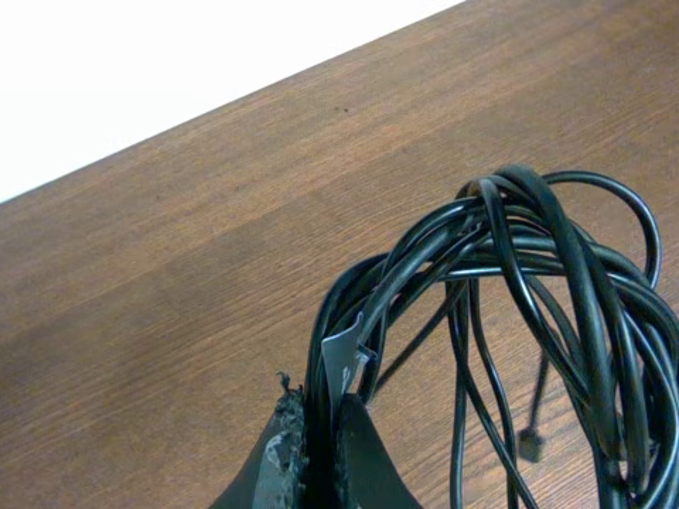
The range from the camera to point (406, 185) is 16.5 inches.
In this image, the depth of point (60, 62) is roughly 14.5 inches.
From where the picture was taken, point (368, 91) is about 18.8 inches away.
